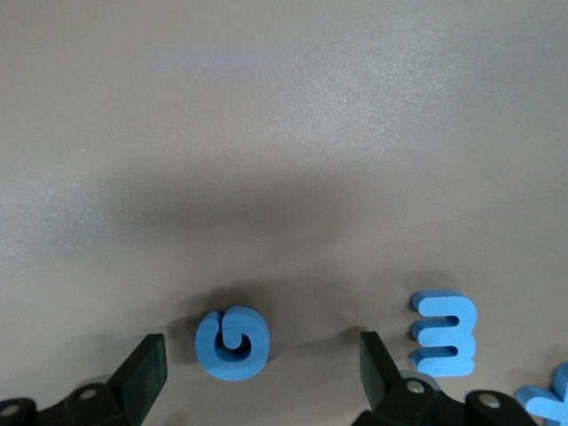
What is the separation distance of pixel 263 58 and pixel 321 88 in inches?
1.00

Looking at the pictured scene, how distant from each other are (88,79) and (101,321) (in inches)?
4.08

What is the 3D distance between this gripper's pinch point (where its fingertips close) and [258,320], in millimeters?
27

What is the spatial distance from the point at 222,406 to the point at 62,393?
0.247 ft

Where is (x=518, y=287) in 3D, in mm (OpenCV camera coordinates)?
(102, 32, 149)

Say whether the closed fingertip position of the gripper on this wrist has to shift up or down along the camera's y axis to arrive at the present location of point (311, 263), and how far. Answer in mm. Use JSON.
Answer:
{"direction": "up", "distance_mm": 39}

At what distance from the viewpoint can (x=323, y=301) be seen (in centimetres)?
15.1

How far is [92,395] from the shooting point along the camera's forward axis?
0.338 feet

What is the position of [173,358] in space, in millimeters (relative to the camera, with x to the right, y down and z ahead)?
(-52, 66, 156)

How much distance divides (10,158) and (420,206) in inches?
6.71

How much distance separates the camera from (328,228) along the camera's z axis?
14.5 centimetres

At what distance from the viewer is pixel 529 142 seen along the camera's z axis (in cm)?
13.7

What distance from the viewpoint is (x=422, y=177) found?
14.0 cm

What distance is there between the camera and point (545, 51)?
0.429 ft

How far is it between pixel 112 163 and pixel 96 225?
0.03m

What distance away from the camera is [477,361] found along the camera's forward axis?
156mm

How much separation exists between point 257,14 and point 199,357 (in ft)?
0.46

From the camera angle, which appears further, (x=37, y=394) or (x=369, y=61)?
(x=37, y=394)

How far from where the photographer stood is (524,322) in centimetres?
15.2

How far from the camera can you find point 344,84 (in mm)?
134

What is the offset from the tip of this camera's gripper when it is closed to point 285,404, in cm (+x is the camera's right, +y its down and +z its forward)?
(1.0, 2.9, -0.3)

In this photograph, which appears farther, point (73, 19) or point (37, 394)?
point (37, 394)

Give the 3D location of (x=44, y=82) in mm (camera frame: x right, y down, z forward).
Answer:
(-95, -52, 134)

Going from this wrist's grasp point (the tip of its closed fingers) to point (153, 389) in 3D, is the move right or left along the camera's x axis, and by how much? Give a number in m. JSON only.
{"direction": "left", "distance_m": 0.042}
